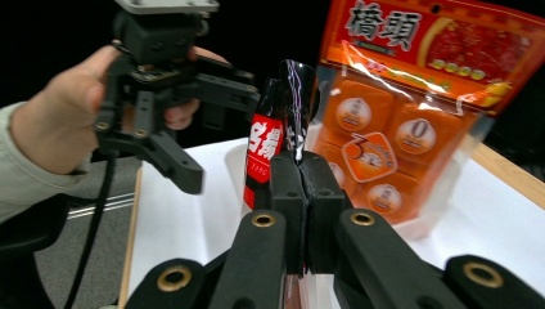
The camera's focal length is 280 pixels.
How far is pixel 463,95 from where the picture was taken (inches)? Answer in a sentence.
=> Seen from the camera, pixel 463,95 lies at a depth of 10.4 inches.
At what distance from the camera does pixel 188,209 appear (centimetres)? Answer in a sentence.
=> Pixel 188,209 appears at a camera distance of 38.4 centimetres.
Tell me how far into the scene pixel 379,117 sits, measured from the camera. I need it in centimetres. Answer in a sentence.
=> Pixel 379,117 has a depth from the camera of 29.9 centimetres.
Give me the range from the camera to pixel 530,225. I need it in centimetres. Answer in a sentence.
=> Pixel 530,225 sits 33.5 centimetres from the camera.
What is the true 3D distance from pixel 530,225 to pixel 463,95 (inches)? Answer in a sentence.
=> From pixel 530,225 to pixel 463,95 it is 8.0 inches.
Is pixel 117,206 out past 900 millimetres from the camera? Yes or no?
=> yes
